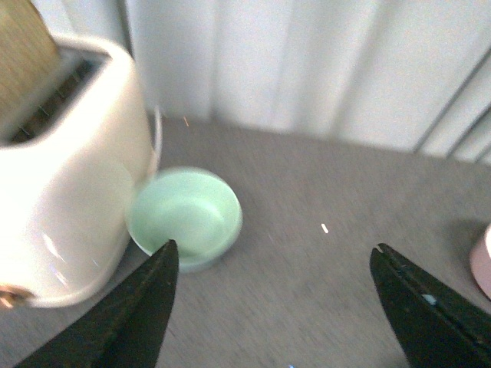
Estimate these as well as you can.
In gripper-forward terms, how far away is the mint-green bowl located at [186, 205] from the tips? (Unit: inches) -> Roughly 9.5 inches
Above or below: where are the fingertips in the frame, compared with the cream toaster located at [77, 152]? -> Below
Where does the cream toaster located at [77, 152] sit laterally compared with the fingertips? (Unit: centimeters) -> Left 12.6 centimeters
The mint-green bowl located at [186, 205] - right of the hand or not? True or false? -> False
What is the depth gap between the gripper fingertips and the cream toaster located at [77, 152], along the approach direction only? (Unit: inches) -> Roughly 4.7 inches
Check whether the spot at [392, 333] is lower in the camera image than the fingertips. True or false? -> True
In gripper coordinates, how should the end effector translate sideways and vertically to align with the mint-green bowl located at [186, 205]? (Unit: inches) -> Left 3.2 inches, down 5.5 inches
